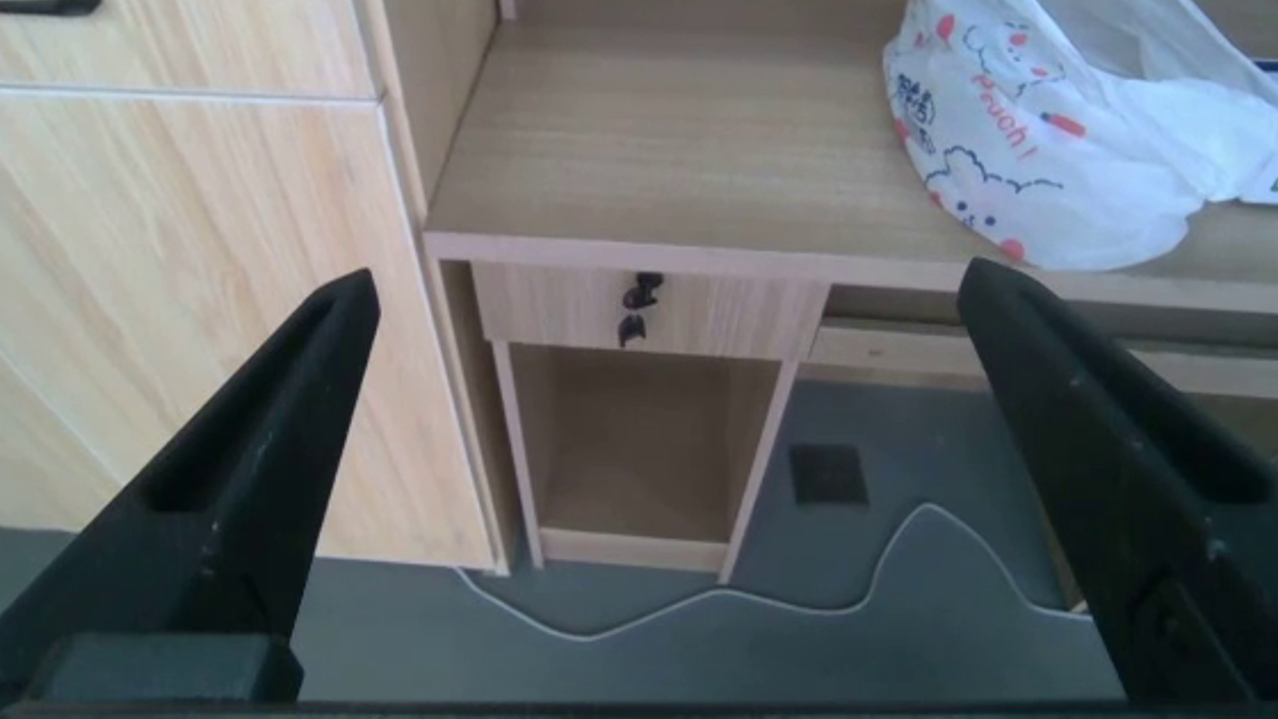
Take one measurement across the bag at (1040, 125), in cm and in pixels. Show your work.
Actual span ≈ 25.0 cm
Edges: (944, 207), (1190, 0)
Apparent span = √((1190 - 944)² + (207 - 0)²) = 322 px
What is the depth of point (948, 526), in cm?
107.7
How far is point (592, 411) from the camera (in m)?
1.079
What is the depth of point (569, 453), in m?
1.042
